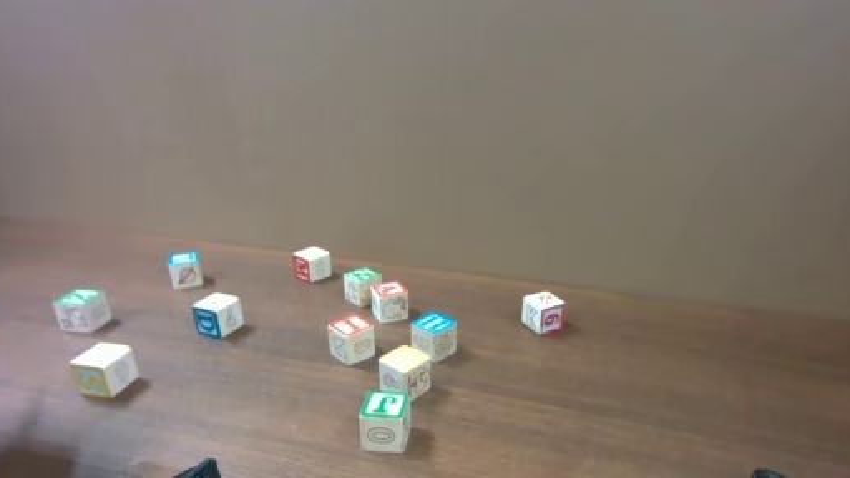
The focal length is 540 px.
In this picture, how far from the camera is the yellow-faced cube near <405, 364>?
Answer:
0.415 m
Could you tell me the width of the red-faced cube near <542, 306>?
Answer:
0.044 m
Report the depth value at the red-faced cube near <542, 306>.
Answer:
0.517 m
